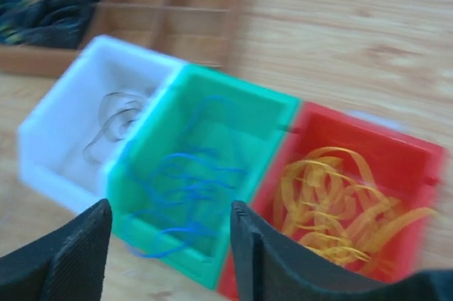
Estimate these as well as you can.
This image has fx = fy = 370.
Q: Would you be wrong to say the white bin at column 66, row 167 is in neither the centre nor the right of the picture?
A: no
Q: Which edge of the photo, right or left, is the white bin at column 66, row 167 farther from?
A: right
